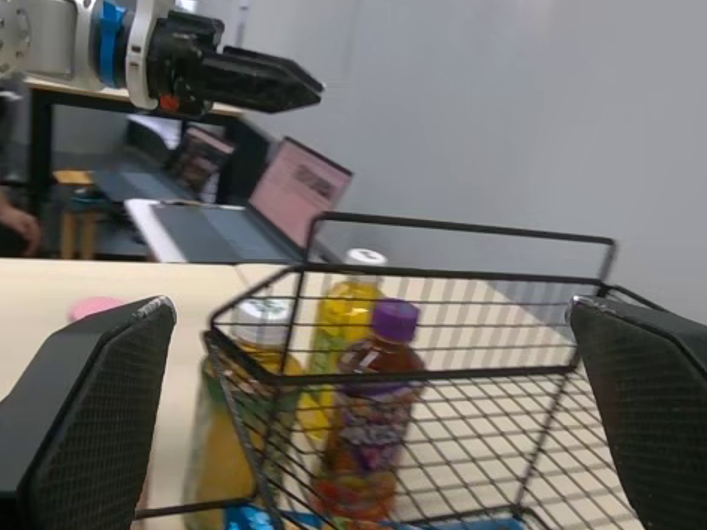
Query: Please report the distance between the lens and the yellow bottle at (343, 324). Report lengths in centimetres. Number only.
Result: 39.9
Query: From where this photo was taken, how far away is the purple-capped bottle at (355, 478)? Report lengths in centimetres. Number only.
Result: 36.1
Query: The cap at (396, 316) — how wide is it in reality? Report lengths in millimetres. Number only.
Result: 26
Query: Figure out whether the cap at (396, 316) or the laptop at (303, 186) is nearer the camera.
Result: cap
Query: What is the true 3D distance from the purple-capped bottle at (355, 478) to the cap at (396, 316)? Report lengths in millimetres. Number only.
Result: 105
